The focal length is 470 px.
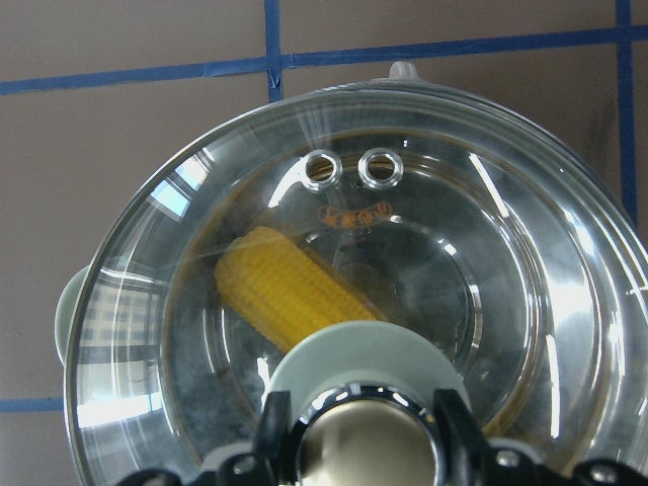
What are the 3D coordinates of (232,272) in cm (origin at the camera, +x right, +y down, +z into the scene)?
(-5.3, 1.8, 25.3)

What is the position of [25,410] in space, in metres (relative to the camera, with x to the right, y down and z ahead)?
(-0.232, 0.130, 0.354)

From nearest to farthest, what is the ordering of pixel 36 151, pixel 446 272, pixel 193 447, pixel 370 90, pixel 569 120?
1. pixel 370 90
2. pixel 193 447
3. pixel 446 272
4. pixel 569 120
5. pixel 36 151

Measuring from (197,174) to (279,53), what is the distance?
16.4cm

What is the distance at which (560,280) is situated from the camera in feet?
0.782

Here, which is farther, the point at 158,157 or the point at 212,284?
the point at 158,157

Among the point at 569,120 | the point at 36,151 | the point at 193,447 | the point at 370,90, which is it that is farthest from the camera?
the point at 36,151

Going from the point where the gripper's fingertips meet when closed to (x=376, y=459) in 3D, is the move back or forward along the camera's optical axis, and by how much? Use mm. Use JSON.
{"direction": "back", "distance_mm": 20}

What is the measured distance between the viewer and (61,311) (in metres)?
0.225

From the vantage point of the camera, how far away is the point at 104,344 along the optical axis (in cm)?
20.8

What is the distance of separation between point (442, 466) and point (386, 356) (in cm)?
4.0

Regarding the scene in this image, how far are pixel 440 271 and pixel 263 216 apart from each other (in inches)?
4.38

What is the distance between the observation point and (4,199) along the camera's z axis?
34.7 centimetres

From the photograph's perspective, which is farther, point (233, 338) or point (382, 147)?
point (233, 338)

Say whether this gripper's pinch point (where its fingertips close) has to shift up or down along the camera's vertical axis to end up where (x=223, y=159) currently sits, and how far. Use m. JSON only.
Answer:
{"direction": "up", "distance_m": 0.096}

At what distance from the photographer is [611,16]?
1.040ft

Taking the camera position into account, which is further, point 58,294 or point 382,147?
point 58,294

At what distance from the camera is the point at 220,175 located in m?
0.215

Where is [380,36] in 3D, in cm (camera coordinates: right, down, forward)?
(3.5, -14.2, 32.7)

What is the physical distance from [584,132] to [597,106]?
19 mm

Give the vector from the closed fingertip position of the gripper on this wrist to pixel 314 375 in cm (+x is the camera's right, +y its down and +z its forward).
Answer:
(-1.6, -1.3, 0.4)

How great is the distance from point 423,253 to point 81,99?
269mm

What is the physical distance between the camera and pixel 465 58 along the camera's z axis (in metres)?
0.324

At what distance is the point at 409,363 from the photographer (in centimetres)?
16.6

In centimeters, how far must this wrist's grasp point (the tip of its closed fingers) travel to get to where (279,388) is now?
3.0

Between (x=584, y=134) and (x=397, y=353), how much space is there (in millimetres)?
244

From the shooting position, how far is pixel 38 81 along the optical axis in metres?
0.342
